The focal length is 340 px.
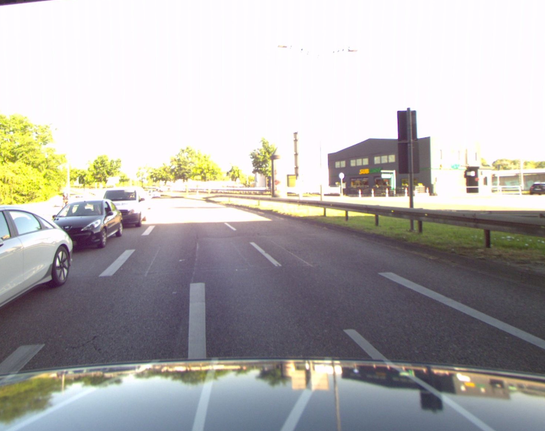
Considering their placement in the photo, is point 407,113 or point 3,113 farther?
point 3,113

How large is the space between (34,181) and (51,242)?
45603 mm

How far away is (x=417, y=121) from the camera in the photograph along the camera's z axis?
401 inches

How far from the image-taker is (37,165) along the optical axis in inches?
1847

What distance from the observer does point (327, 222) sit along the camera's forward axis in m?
13.7

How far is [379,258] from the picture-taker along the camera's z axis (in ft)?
26.6

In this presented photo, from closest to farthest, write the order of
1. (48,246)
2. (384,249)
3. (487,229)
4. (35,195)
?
(48,246) < (487,229) < (384,249) < (35,195)

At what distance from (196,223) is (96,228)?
7870 millimetres

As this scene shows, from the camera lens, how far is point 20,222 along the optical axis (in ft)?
14.7

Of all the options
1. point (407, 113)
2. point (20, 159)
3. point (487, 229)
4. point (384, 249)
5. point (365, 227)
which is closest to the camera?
point (487, 229)

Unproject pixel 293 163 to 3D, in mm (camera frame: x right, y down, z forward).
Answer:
(1301, -3744, 24503)

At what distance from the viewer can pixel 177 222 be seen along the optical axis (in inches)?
676

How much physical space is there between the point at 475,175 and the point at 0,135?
67465 mm

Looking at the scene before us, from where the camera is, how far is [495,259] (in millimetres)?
7145

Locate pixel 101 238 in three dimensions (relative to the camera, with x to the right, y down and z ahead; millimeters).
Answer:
(-4850, 658, 8822)

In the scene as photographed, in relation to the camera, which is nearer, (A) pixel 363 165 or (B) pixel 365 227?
(B) pixel 365 227

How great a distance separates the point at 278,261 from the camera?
7799 mm

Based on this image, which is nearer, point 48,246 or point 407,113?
point 48,246

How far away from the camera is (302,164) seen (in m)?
24.7

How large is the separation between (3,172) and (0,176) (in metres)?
0.70

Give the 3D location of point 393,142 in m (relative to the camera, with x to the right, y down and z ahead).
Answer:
(15.99, -10.18, 48.86)

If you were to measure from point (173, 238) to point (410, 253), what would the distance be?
7.24 metres

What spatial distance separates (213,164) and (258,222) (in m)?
35.2
